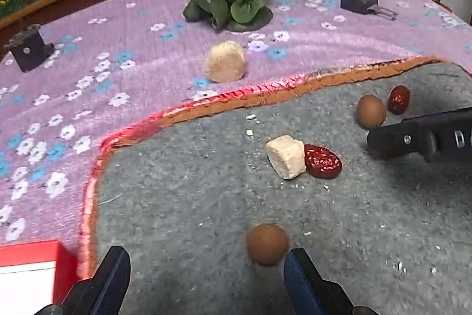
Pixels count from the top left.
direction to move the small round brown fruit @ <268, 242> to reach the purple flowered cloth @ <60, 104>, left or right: left
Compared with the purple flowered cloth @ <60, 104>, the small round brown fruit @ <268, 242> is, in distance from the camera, closer.
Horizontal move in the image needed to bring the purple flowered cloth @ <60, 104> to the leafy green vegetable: right.
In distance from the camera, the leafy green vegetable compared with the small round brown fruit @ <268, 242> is farther.
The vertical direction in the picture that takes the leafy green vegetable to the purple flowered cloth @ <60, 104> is down.
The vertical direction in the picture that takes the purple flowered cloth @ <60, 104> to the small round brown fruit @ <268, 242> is down.
